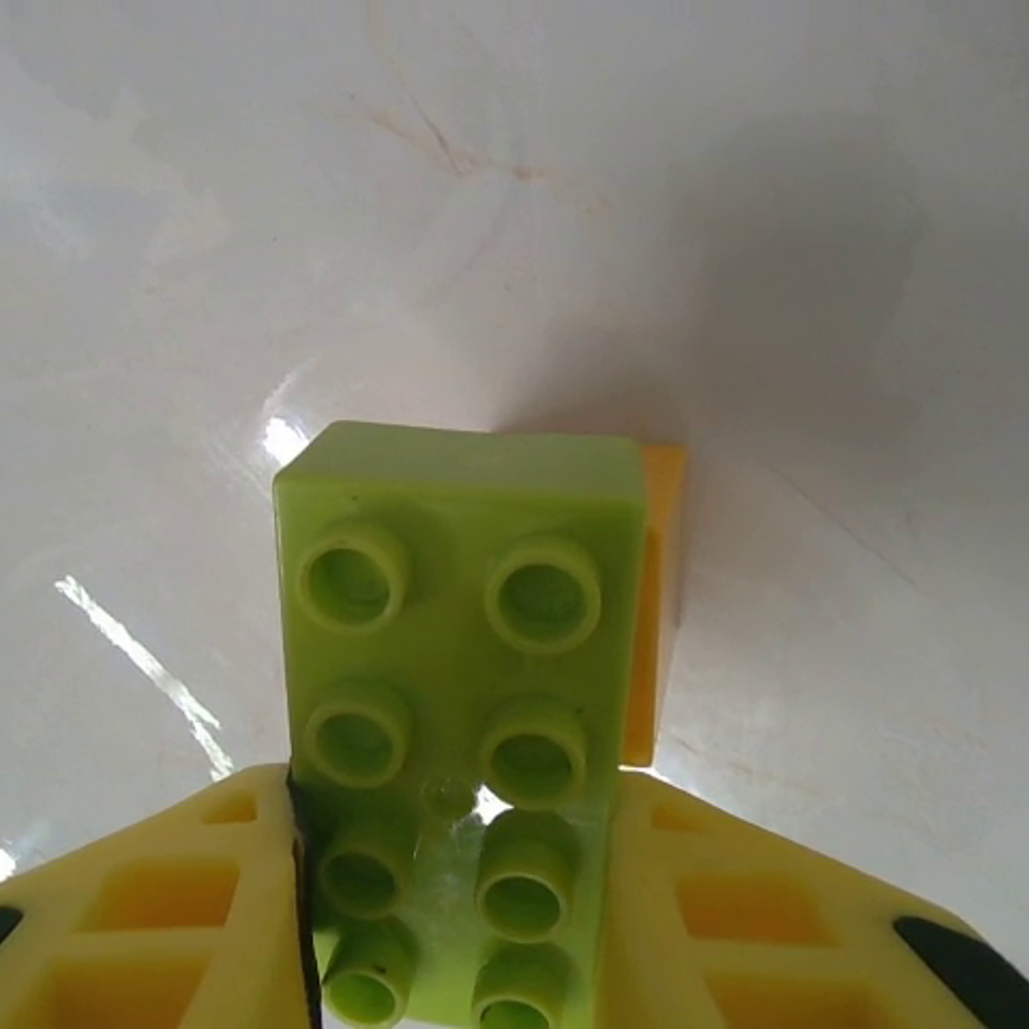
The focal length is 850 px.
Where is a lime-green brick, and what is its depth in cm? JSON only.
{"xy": [461, 567], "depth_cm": 7.2}
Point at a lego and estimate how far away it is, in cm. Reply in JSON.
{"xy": [663, 459], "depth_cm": 12.2}
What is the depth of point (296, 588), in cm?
7.2
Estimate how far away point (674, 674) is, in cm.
13.8
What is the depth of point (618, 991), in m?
0.06
